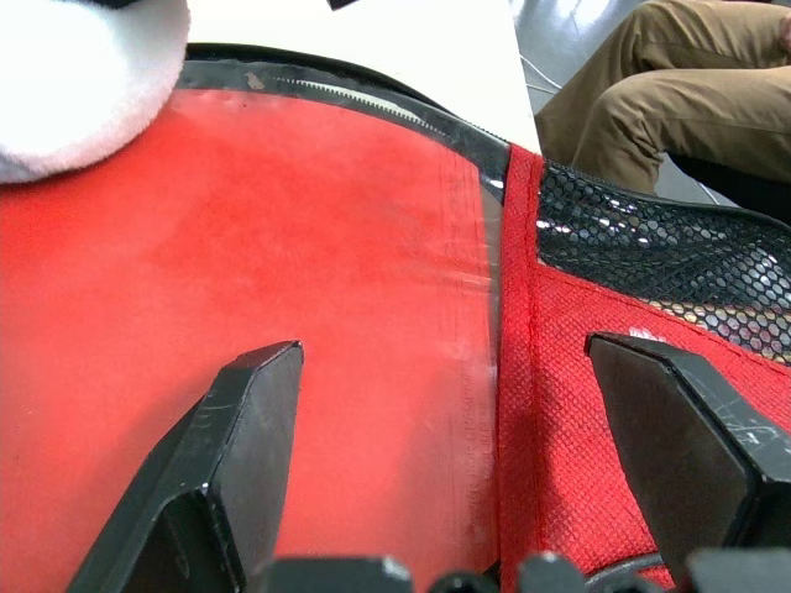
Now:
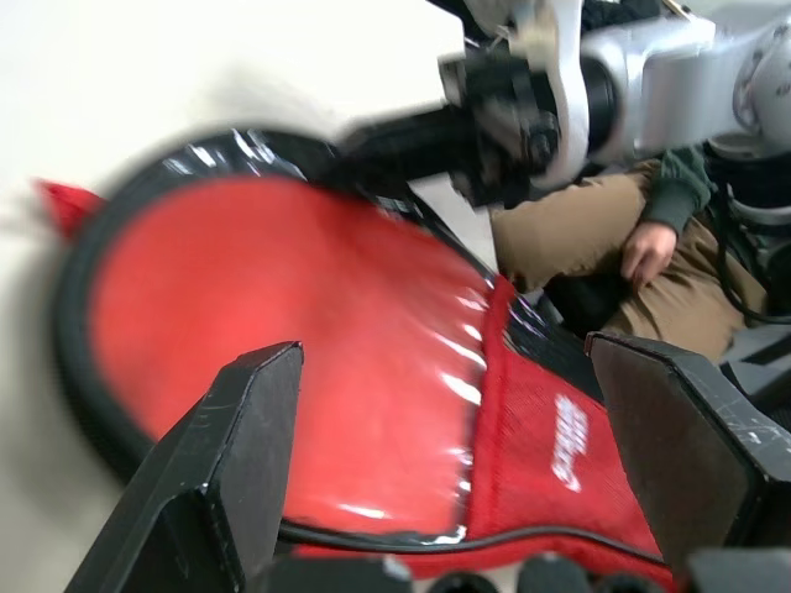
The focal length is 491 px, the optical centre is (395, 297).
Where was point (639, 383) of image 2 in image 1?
on the gripper
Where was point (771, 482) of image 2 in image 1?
on the gripper
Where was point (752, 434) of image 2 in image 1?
on the gripper
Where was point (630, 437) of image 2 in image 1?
on the gripper
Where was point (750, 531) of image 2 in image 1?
on the gripper
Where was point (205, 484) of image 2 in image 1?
on the gripper
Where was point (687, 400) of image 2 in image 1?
on the gripper
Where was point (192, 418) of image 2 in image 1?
on the gripper
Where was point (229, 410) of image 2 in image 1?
on the gripper
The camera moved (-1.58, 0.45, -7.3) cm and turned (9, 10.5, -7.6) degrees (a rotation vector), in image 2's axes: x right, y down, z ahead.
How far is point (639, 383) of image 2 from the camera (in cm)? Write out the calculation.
In image 1: it moves with the camera, so can't triangulate
Estimated depth ≈ 8.5 cm
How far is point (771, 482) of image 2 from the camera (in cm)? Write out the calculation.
In image 1: it moves with the camera, so can't triangulate
Estimated depth ≈ 5.7 cm
